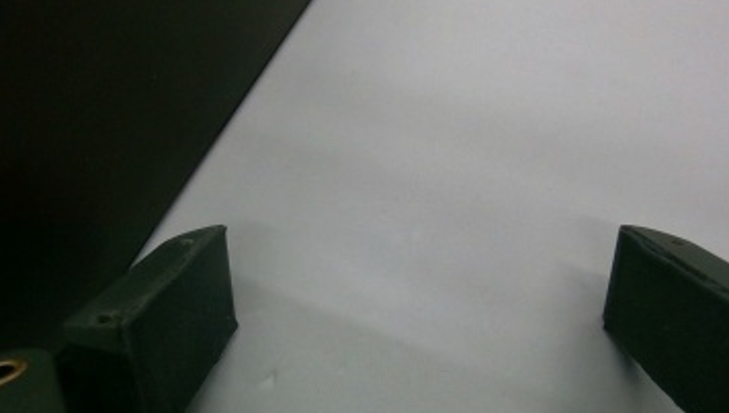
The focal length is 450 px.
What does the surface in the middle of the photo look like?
A plain, pale grey or white surface
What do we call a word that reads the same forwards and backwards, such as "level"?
A word that reads the same in both directions is called a palindrome.
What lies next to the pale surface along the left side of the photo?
A very dark, nearly black area lies next to the pale surface.
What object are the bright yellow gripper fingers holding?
The fingers are dark, not bright yellow, and hold nothing.
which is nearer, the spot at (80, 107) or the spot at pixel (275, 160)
the spot at (80, 107)
